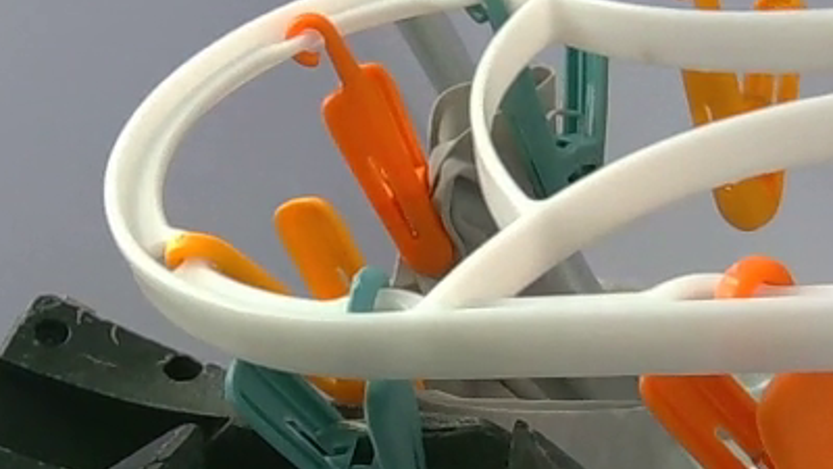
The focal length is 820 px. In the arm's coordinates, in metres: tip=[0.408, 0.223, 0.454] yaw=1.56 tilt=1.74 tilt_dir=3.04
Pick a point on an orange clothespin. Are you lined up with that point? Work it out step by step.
Orange clothespin: pixel (790, 451)
Where the gripper would land if lowered vertically: (354, 445)
Offset right in the image ≈ 0.067 m
Offset up in the image ≈ -0.012 m
Image right, in the arm's axes = (cos(yaw), sin(yaw)) = (cos(1.56), sin(1.56)) = (0.011, 1.000)
Image up, in the arm's axes = (-sin(yaw), cos(yaw)) = (-1.000, 0.011)
Move = offset right × image right + offset up × image up = 0.067 × (0.011, 1.000) + (-0.012) × (-1.000, 0.011) = (0.013, 0.067) m
Target = tip + move = (0.408, 0.223) + (0.013, 0.067) = (0.421, 0.290) m
Distance to move = √(0.013² + 0.067²) = 0.068 m
Lined up (within 0.02 m)? 0.068 ≥ 0.02, so no
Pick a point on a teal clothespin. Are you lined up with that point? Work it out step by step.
Teal clothespin: pixel (563, 155)
Where the gripper would land if lowered vertically: (354, 445)
Offset right in the image ≈ 0.051 m
Offset up in the image ≈ 0.064 m
Image right, in the arm's axes = (cos(yaw), sin(yaw)) = (cos(1.56), sin(1.56)) = (0.011, 1.000)
Image up, in the arm's axes = (-sin(yaw), cos(yaw)) = (-1.000, 0.011)
Move = offset right × image right + offset up × image up = 0.051 × (0.011, 1.000) + 0.064 × (-1.000, 0.011) = (-0.063, 0.052) m
Target = tip + move = (0.408, 0.223) + (-0.063, 0.052) = (0.345, 0.275) m
Distance to move = √((-0.063)² + 0.052²) = 0.082 m
Lined up (within 0.02 m)? 0.082 ≥ 0.02, so no
